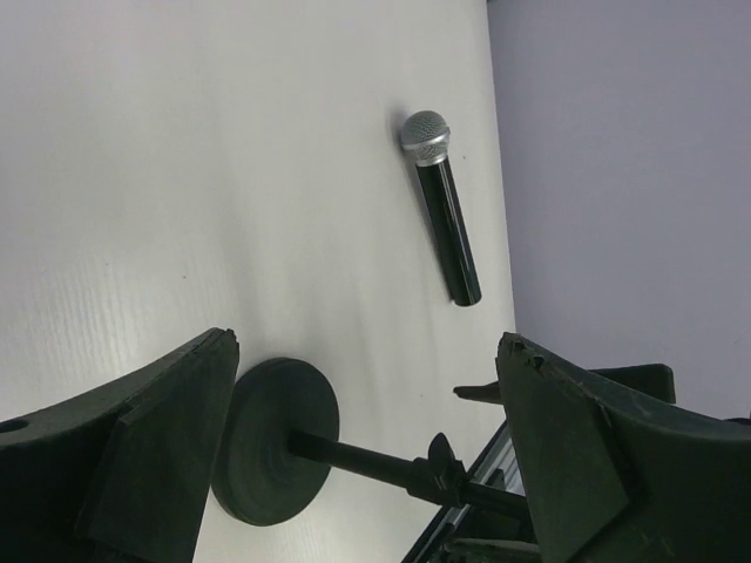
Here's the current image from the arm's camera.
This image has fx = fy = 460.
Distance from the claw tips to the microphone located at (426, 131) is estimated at 351 millimeters.
